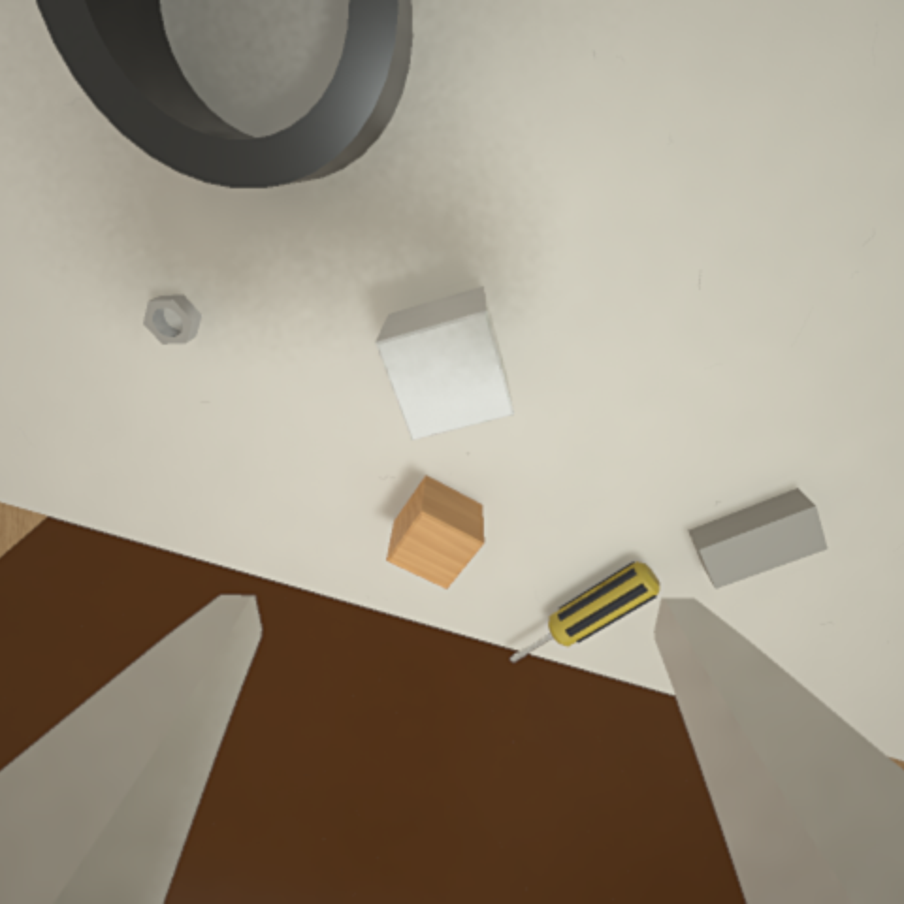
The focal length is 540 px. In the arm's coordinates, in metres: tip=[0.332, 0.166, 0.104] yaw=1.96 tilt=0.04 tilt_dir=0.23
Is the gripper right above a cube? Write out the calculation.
Cube: pixel (445, 364)
Spot straight below the gripper: (461, 405)
Offset right in the image ≈ -0.006 m
Offset up in the image ≈ 0.017 m
Image right, in the arm's axes = (cos(yaw), sin(yaw)) = (cos(1.96), sin(1.96)) = (-0.379, 0.925)
Image up, in the arm's axes = (-sin(yaw), cos(yaw)) = (-0.925, -0.379)
Move = offset right × image right + offset up × image up = -0.006 × (-0.379, 0.925) + 0.017 × (-0.925, -0.379) = (-0.013, -0.012) m
New position = tip + move = (0.332, 0.166) + (-0.013, -0.012) = (0.319, 0.154) m
Distance to move = √((-0.013)² + (-0.012)²) = 0.018 m
Lined up (within 0.02 m)? 0.018 < 0.02, so yes
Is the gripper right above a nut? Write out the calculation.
Nut: pixel (164, 328)
Spot straight below the gripper: (461, 405)
Offset right in the image ≈ -0.134 m
Offset up in the image ≈ 0.018 m
Image right, in the arm's axes = (cos(yaw), sin(yaw)) = (cos(1.96), sin(1.96)) = (-0.379, 0.925)
Image up, in the arm's axes = (-sin(yaw), cos(yaw)) = (-0.925, -0.379)
Move = offset right × image right + offset up × image up = -0.134 × (-0.379, 0.925) + 0.018 × (-0.925, -0.379) = (0.034, -0.131) m
New position = tip + move = (0.332, 0.166) + (0.034, -0.131) = (0.366, 0.035) m
Distance to move = √(0.034² + (-0.131)²) = 0.135 m
Lined up (within 0.02 m)? 0.135 ≥ 0.02, so no
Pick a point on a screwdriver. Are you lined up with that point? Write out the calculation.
Screwdriver: pixel (599, 607)
Spot straight below the gripper: (461, 405)
Offset right in the image ≈ 0.080 m
Offset up in the image ≈ -0.134 m
Image right, in the arm's axes = (cos(yaw), sin(yaw)) = (cos(1.96), sin(1.96)) = (-0.379, 0.925)
Image up, in the arm's axes = (-sin(yaw), cos(yaw)) = (-0.925, -0.379)
Move = offset right × image right + offset up × image up = 0.080 × (-0.379, 0.925) + (-0.134) × (-0.925, -0.379) = (0.094, 0.125) m
New position = tip + move = (0.332, 0.166) + (0.094, 0.125) = (0.426, 0.291) m
Distance to move = √(0.094² + 0.125²) = 0.156 m
Lined up (within 0.02 m)? 0.156 ≥ 0.02, so no
